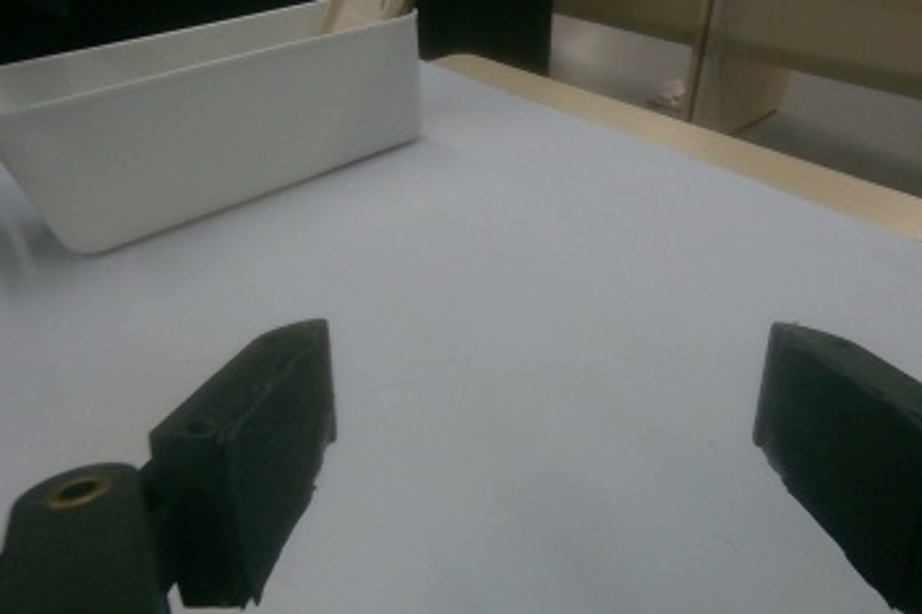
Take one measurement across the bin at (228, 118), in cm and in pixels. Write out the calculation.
Physical span: about 25.9 cm
Edge pixels: (5, 168), (419, 82)
Apparent span = sqrt((419 - 5)^2 + (168 - 82)^2) = 423 px
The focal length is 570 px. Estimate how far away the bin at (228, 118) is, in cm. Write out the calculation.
Distance = focal length * physical span / apparent span = 570 * 25.9 / 423 = 34.9 cm
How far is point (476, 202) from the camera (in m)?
0.384
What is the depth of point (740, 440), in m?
0.230
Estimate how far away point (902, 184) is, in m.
1.690
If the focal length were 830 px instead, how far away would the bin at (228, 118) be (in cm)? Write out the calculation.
Distance = focal length * physical span / apparent span = 830 * 25.9 / 423 = 50.8 cm
